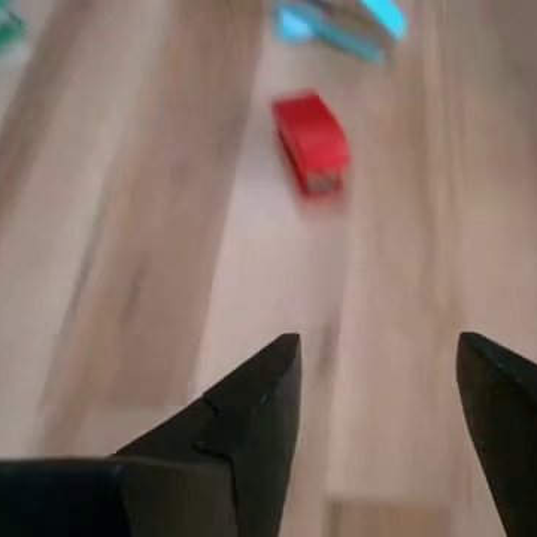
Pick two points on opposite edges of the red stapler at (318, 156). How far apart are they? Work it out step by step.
Real size ~ 3.7 cm
Opposite edges: (297, 93), (331, 192)
Size in pixels = sqrt((331 - 297)**2 + (192 - 93)**2) = 105 px
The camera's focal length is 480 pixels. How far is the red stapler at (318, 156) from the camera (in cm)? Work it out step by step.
Distance = focal length * real size / size in pixels = 480 * 3.7 / 105 = 16.9 cm
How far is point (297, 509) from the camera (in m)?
0.139
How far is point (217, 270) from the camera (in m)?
0.164
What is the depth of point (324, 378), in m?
0.155
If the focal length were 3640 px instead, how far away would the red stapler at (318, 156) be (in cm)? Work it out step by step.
Distance = focal length * real size / size in pixels = 3640 * 3.7 / 105 = 128.3 cm
